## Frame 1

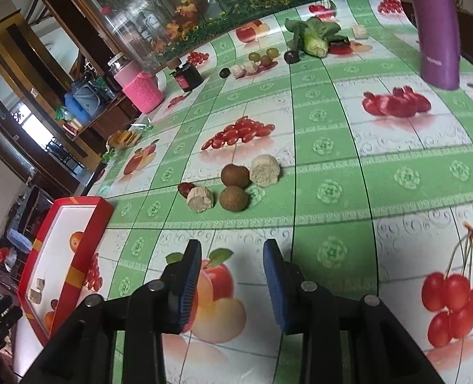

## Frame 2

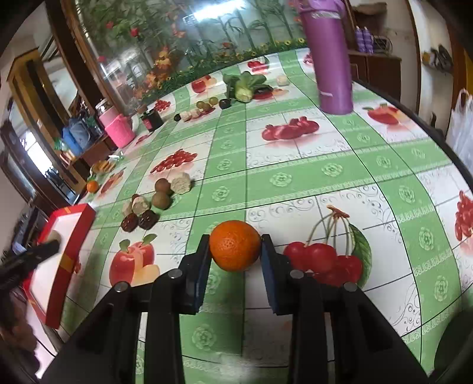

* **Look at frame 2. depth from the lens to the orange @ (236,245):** 0.102 metres.
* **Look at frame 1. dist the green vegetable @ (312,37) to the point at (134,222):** 0.403 metres.
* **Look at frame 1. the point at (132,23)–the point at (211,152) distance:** 1.445 metres.
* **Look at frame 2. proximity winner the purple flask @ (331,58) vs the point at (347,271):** The point at (347,271).
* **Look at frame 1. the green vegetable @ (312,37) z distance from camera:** 0.284 metres.
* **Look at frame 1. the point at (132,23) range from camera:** 0.970 metres.
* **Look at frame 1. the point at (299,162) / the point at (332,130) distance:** 0.052 metres.
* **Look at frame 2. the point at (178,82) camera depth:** 1.138 metres.
